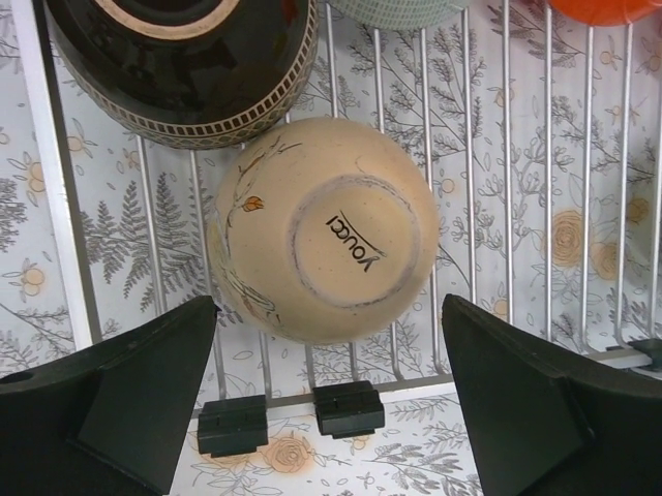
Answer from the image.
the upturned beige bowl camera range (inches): 5.7
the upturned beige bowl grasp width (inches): 3.6
